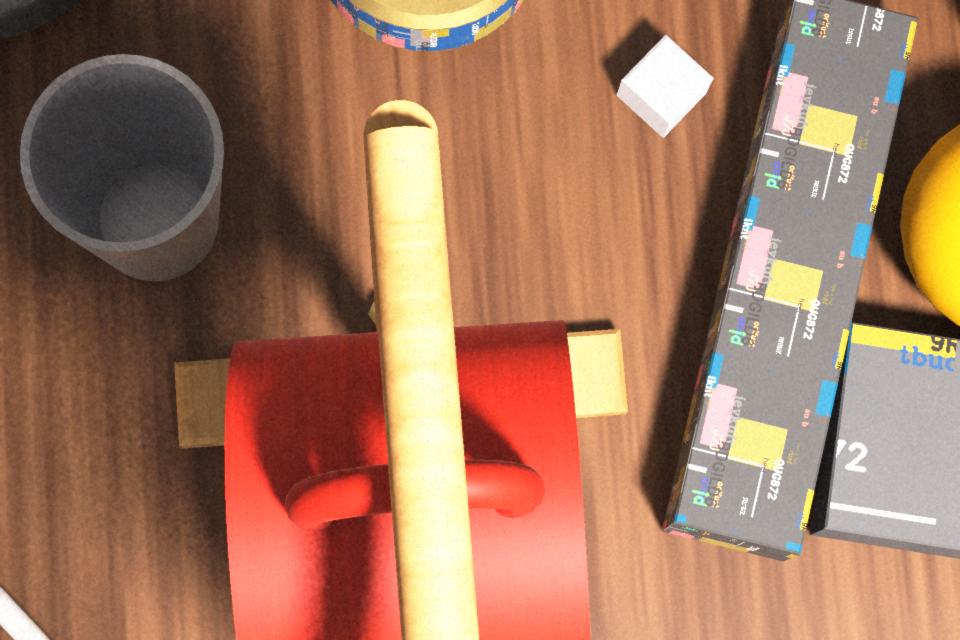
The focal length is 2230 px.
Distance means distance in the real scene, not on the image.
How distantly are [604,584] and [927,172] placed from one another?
0.605ft

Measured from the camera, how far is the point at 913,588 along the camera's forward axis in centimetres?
80.0

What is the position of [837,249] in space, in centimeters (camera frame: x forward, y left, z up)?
(78.3, -12.5, 2.5)

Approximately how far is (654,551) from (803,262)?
116 mm

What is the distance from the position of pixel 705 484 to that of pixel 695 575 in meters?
0.047

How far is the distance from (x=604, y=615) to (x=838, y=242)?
156 millimetres

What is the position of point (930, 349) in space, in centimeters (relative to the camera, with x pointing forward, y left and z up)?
(78.5, -15.9, -1.0)

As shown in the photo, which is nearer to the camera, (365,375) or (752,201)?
(365,375)

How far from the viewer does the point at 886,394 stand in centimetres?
78.2

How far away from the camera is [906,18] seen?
799 millimetres

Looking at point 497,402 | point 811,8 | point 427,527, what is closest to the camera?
point 427,527

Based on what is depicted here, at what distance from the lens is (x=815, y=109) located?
2.597ft

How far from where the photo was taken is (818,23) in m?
0.797

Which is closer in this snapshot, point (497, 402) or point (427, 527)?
point (427, 527)

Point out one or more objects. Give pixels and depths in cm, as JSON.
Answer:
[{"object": "box", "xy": [790, 278], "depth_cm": 78.1}, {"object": "mug", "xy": [339, 425], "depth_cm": 49.1}]

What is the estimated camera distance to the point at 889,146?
31.14 inches

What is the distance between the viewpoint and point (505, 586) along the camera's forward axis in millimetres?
485

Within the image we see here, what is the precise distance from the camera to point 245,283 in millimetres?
811
